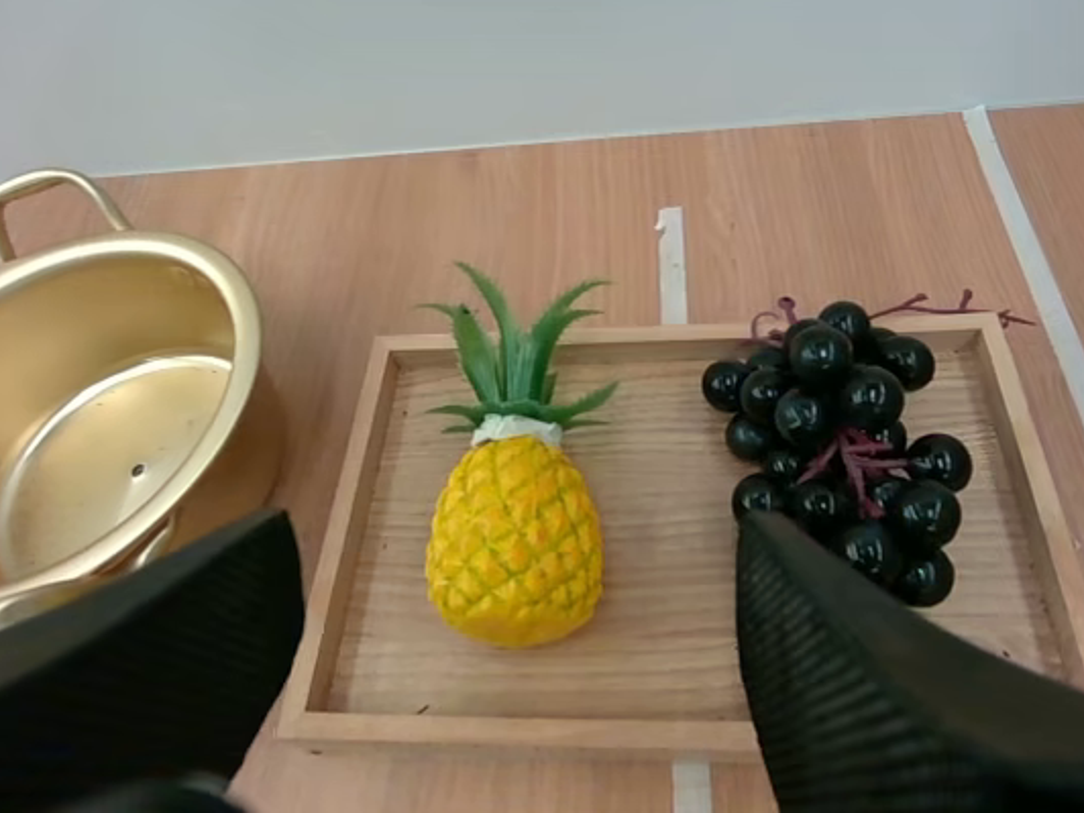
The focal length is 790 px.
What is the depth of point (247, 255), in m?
0.421
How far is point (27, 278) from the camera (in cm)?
33.0
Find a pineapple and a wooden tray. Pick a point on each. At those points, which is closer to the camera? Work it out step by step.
Pineapple: at (512, 559), depth: about 23.6 cm
Wooden tray: at (644, 681), depth: about 26.6 cm
Comparison: 23.6 < 26.6
Answer: pineapple
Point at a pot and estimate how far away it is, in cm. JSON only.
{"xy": [115, 416], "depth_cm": 36.0}
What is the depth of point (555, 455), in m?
0.268
